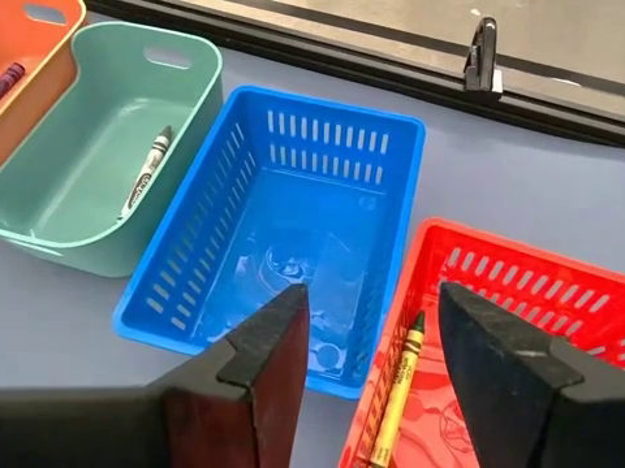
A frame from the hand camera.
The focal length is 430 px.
(1) With a tolerance of 2 inches, is the gripper pointed at the red basket near [598, 307]?
Solution: No
(2) How distant is the blue basket near [292, 206] from the gripper fingertips, in inches? Round it.
Solution: Approximately 7 inches
(3) How far must the end effector move forward until its tips are level with the yellow crayon near [401, 382], in inches? Round it.
Solution: Approximately 3 inches
(4) how much further forward from fingertips to the red basket near [598, 307]
(Unit: inches) Round it.
Solution: Approximately 3 inches
(5) Shift needed to aim at the yellow crayon near [401, 382], excluding any forward motion, in inches? Round it.
Solution: Right 1 inch, then down 3 inches
